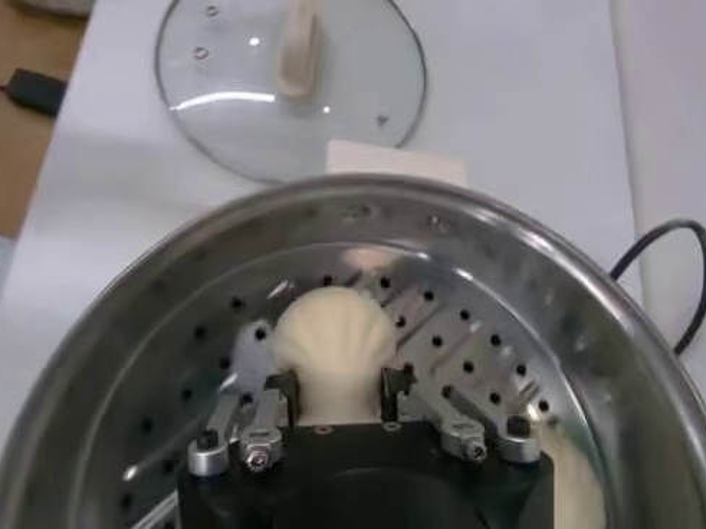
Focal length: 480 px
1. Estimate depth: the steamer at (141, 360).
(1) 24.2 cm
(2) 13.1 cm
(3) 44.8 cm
(1)
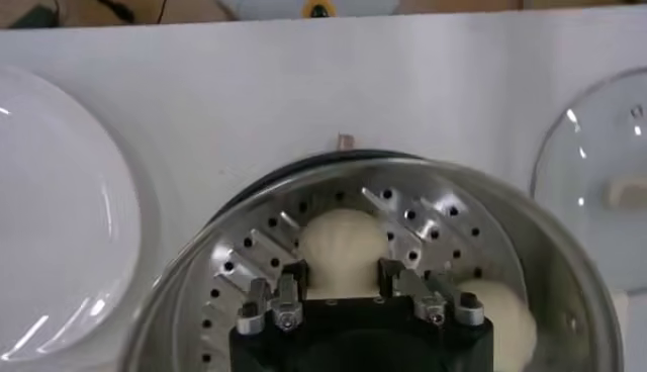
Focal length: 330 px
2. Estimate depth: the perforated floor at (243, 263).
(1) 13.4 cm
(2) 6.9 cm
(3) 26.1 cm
(3)
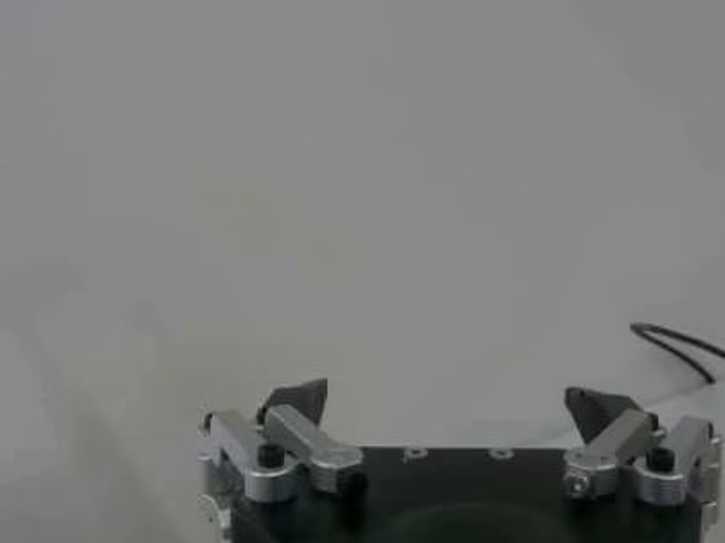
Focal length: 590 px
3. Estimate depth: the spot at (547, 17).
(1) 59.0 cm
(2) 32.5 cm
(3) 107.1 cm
(1)
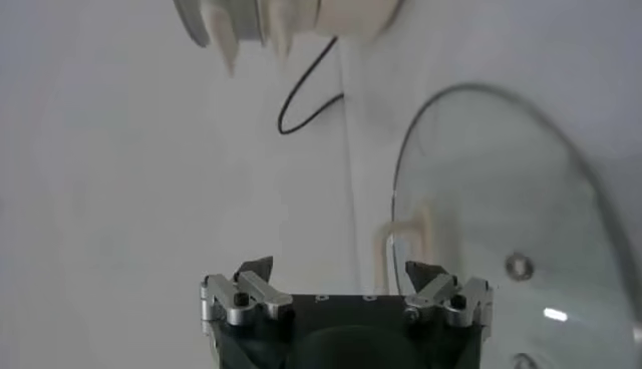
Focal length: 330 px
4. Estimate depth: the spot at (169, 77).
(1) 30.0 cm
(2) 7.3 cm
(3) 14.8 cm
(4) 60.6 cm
(4)
